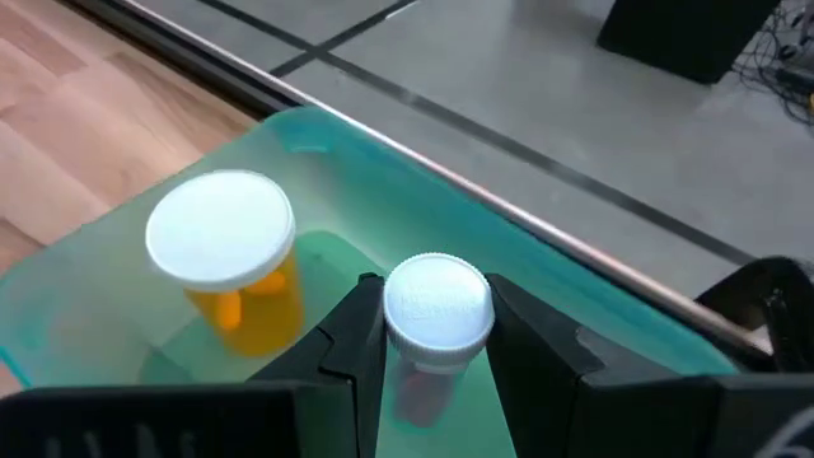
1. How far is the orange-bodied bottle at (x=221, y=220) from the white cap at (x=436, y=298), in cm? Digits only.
7.6
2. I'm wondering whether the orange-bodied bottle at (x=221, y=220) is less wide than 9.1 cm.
Yes.
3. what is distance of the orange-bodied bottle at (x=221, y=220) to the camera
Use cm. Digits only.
12.9
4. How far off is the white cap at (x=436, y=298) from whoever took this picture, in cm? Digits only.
9.2
